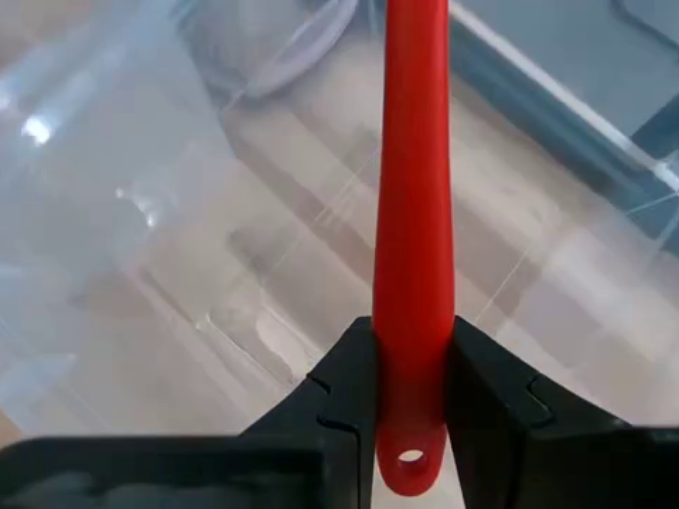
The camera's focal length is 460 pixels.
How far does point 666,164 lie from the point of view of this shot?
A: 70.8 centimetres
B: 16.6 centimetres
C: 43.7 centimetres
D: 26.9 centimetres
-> D
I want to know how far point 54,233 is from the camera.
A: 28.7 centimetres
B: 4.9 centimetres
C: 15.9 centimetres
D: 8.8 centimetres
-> A
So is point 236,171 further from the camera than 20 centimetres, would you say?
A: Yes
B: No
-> A
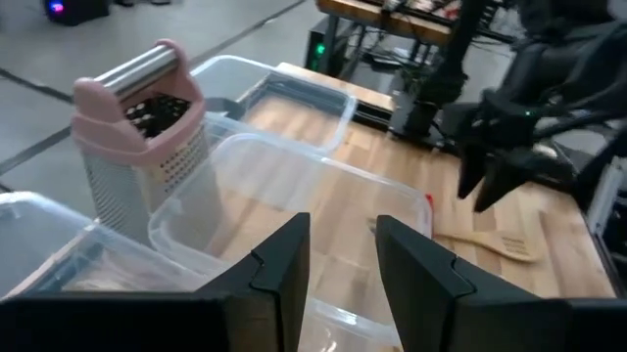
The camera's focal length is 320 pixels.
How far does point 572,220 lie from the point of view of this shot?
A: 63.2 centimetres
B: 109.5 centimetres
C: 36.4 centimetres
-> A
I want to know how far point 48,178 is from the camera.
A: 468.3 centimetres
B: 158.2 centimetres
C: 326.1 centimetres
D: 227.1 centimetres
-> B
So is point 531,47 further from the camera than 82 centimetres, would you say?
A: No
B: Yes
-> A
